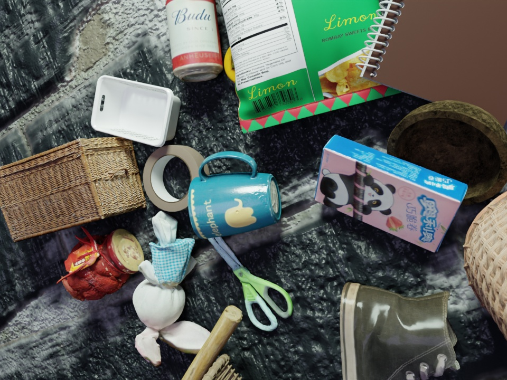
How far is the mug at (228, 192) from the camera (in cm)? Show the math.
Endpoints: (187, 194), (280, 195)
Actual size ≈ 11.9 cm
Apparent size = √((280 − 187)² + (195 − 194)²) = 93 px
Focal length ≈ 480 px
Distance from the camera = focal length × actual size / apparent size = 480 × 11.9 / 93 = 61.4 cm
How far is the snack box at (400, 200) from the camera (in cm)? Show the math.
Endpoints: (319, 166), (452, 219)
Actual size ≈ 16.2 cm
Apparent size = √((452 − 319)² + (219 − 166)²) = 143 px
Distance from the camera = focal length × actual size / apparent size = 480 × 16.2 / 143 = 54.4 cm
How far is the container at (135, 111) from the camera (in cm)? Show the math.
Endpoints: (93, 101), (178, 120)
Actual size ≈ 12.5 cm
Apparent size = √((178 − 93)² + (120 − 101)²) = 87 px
Distance from the camera = focal length × actual size / apparent size = 480 × 12.5 / 87 = 69.0 cm
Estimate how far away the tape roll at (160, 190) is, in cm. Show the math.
Endpoints: (173, 145), (173, 212)
Actual size ≈ 9.6 cm
Apparent size = 212 − 145 = 67 px
Distance from the camera = focal length × actual size / apparent size = 480 × 9.6 / 67 = 68.8 cm
